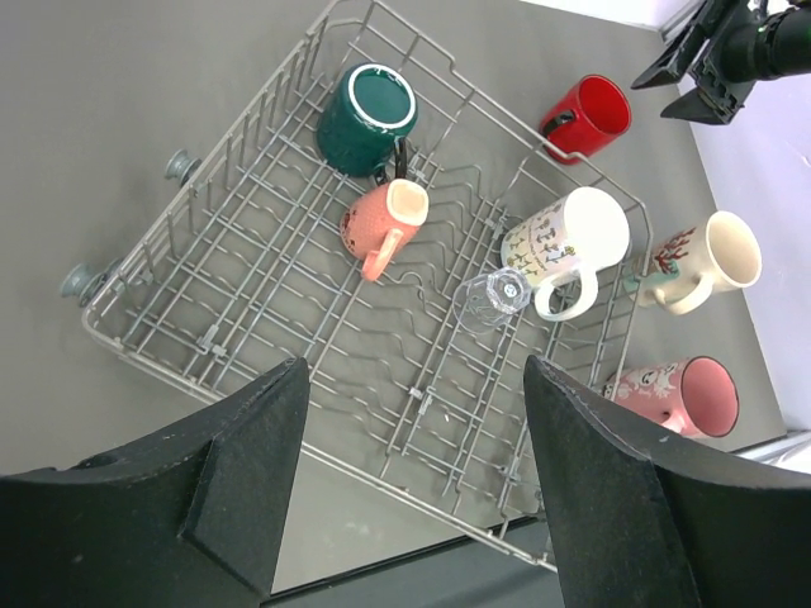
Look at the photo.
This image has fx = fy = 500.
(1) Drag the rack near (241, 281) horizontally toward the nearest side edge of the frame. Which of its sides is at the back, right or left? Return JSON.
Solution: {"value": "right"}
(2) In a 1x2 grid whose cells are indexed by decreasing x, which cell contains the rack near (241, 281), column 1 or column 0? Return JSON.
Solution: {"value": "column 1"}
